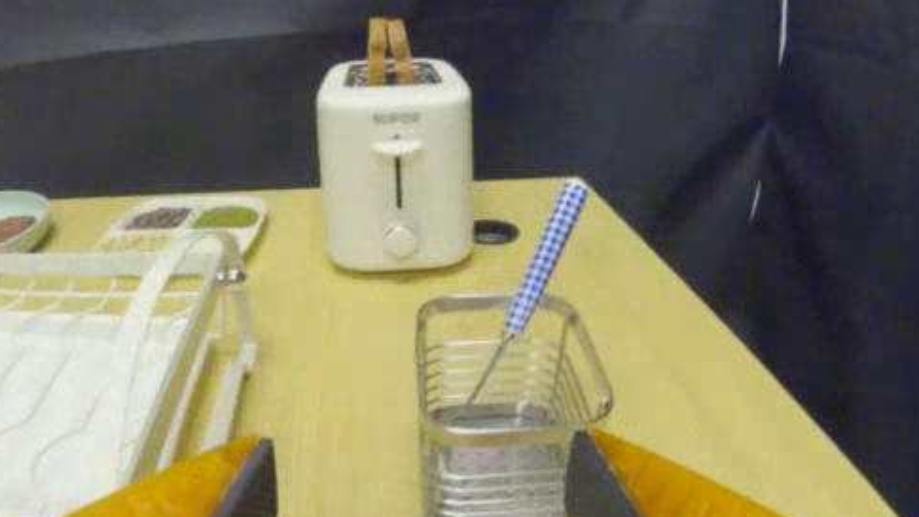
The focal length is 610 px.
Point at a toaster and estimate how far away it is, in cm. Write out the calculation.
Pixel: (391, 125)
Edge pixels: (319, 166), (471, 163)
Apparent size = sqrt((471 - 319)**2 + (166 - 163)**2) = 152 px
True size ~ 12.0 cm
Depth = focal length * true size / apparent size = 610 * 12.0 / 152 = 48.2 cm
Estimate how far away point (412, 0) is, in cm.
76.0
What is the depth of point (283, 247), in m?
0.57
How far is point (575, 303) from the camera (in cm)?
44.5
